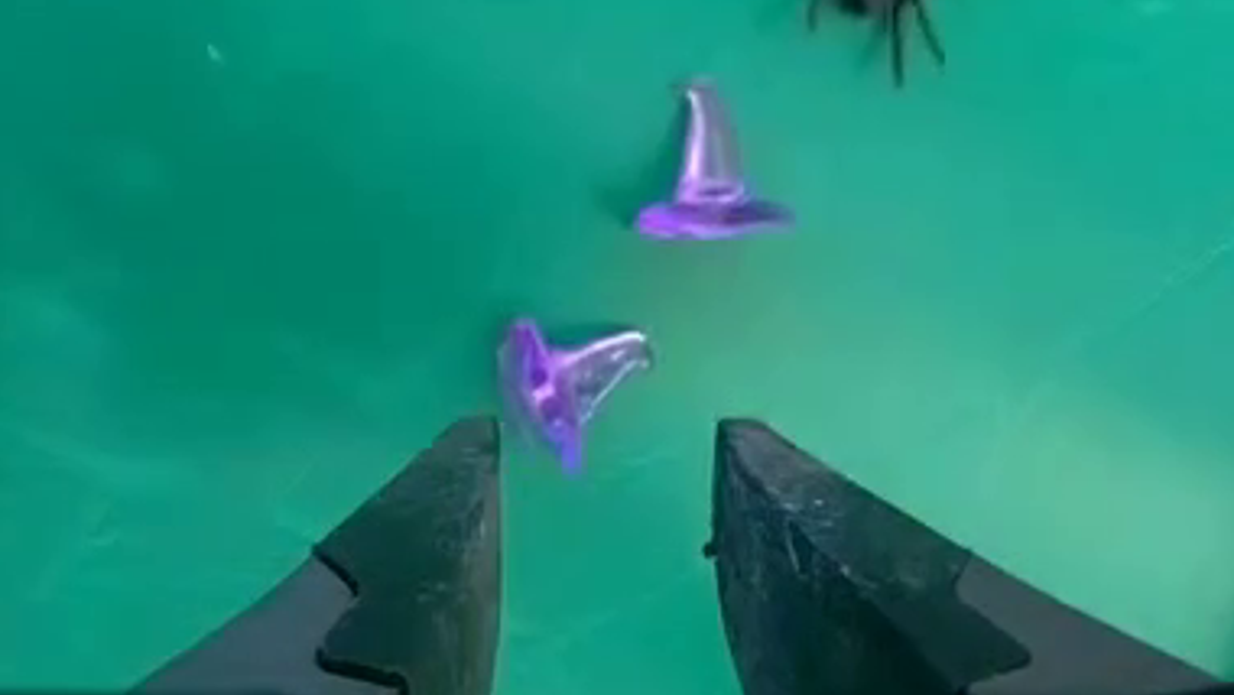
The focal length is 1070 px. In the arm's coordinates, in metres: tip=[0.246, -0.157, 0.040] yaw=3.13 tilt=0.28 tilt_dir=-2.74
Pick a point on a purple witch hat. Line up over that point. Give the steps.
Purple witch hat: at (553, 381)
Where the gripper would land: (520, 348)
Offset right in the image ≈ 0.005 m
Offset up in the image ≈ -0.006 m
Image right, in the arm's axes = (cos(yaw), sin(yaw)) = (cos(3.13), sin(3.13)) = (-1.000, 0.012)
Image up, in the arm's axes = (-sin(yaw), cos(yaw)) = (-0.012, -1.000)
Move = offset right * image right + offset up * image up = 0.005 * (-1.000, 0.012) + (-0.006) * (-0.012, -1.000) = (-0.005, 0.006) m
Target = tip + move = (0.246, -0.157) + (-0.005, 0.006) = (0.241, -0.151) m
Length of the move = sqrt((-0.005)^2 + 0.006^2) = 0.008 m
Already lined up (within 0.02 m)? 0.008 < 0.02, so yes
